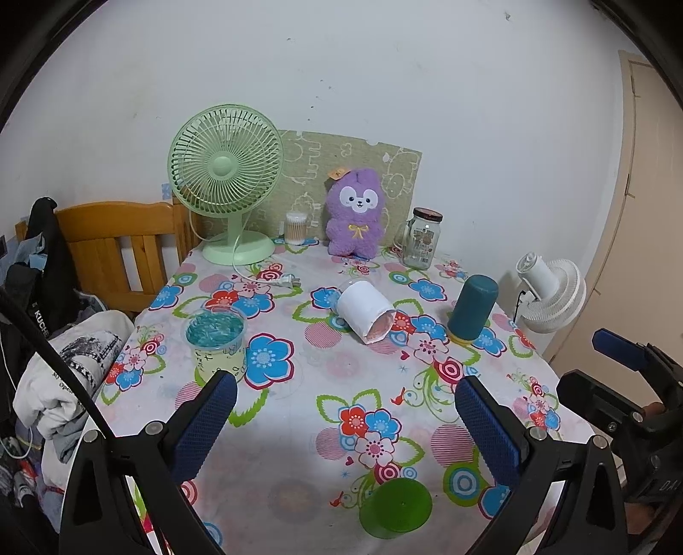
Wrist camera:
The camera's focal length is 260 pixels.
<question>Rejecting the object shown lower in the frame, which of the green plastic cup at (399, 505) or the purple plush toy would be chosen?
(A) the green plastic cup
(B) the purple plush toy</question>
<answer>B</answer>
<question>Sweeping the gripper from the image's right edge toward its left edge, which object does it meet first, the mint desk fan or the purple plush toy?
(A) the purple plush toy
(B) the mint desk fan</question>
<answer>A</answer>
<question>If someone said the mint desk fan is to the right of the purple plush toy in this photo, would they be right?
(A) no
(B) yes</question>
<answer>A</answer>
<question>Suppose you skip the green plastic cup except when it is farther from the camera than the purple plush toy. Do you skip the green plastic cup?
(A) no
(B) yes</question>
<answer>B</answer>
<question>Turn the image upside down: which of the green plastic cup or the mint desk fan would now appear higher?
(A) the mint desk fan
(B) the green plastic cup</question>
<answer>B</answer>
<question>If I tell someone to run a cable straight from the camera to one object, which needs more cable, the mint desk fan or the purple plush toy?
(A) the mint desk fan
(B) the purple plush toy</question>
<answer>B</answer>
